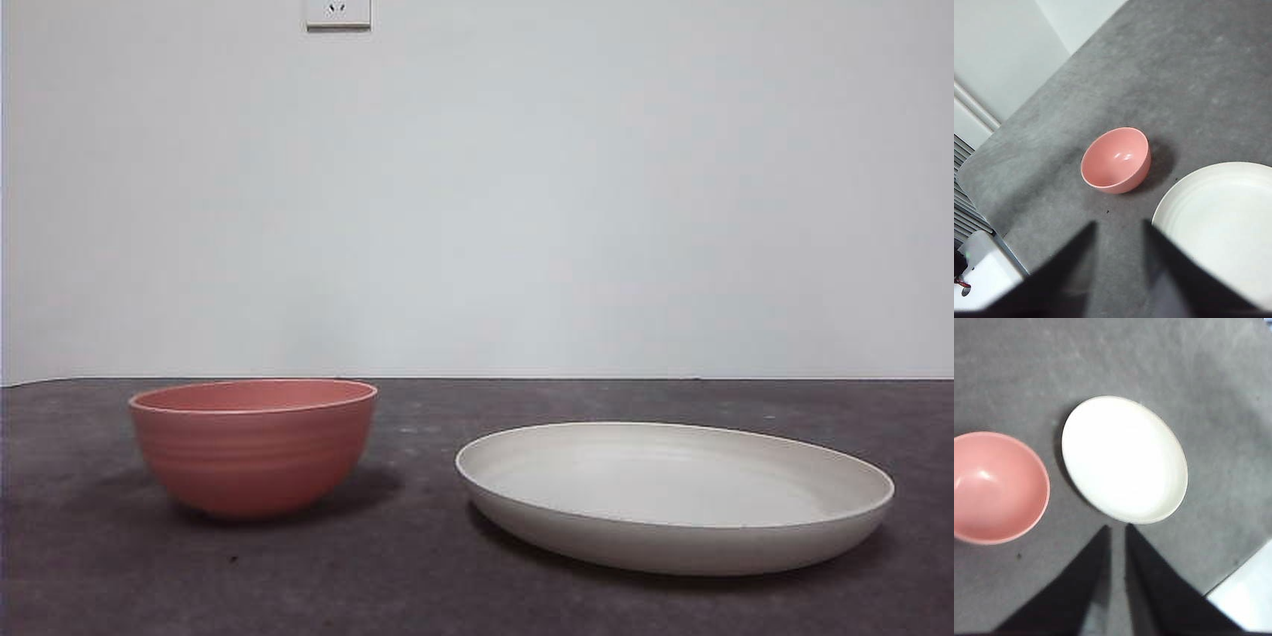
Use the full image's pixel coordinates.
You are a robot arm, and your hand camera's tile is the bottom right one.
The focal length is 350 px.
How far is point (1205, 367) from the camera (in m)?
0.753
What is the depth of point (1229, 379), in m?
0.776
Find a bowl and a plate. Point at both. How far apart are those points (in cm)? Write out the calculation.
Bowl: pixel (985, 486), depth ≈ 40.1 cm
Plate: pixel (1123, 458), depth ≈ 52.0 cm
Difference across the image ≈ 16.2 cm
Depth difference = 52.0 - 40.1 = 11.9 cm
Distance = √(difference across the image² + depth difference²) = √(16.2² + 11.9²) = 20.1 cm
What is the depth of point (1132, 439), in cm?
54.6
